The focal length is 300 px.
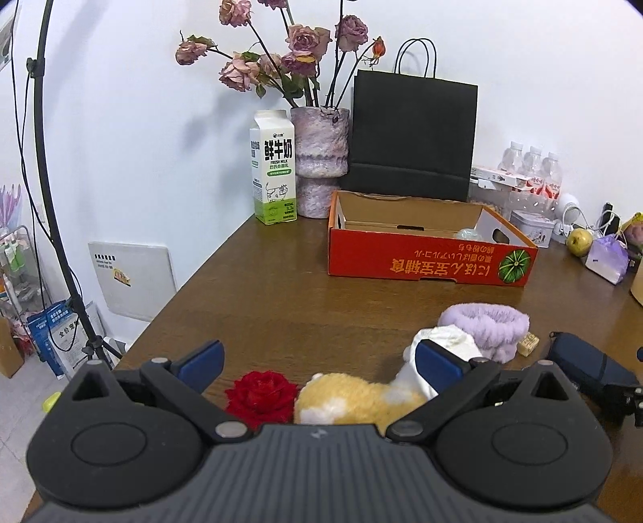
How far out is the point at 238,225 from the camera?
2.643 ft

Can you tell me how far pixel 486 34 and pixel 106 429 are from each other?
86.1 cm

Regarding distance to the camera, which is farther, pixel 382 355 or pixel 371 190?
pixel 371 190

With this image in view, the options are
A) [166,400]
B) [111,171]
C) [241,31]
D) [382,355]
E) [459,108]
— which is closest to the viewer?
[166,400]

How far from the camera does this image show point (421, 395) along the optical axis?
0.169 m

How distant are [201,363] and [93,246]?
1150 mm

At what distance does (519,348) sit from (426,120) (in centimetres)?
45.3

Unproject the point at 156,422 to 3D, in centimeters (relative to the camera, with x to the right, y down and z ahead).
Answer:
(-3.8, 3.6, 5.5)

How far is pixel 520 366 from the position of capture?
0.258m

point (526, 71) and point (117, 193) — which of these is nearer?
point (526, 71)

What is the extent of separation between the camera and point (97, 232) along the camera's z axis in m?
0.890

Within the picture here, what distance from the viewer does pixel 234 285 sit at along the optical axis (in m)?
0.401

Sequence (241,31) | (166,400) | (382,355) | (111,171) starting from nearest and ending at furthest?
1. (166,400)
2. (382,355)
3. (241,31)
4. (111,171)

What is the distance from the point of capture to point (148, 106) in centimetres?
66.6

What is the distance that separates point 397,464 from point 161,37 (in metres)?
0.969

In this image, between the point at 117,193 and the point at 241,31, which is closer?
the point at 241,31

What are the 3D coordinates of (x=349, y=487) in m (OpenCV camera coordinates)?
(0.005, 0.039, 0.043)

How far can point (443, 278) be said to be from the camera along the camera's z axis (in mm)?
409

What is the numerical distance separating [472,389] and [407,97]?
58.4cm

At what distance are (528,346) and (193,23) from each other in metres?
0.971

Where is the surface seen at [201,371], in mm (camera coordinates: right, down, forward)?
(-49, 43, 112)

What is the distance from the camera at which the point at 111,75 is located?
61.7 cm

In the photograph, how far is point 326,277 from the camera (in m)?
0.423
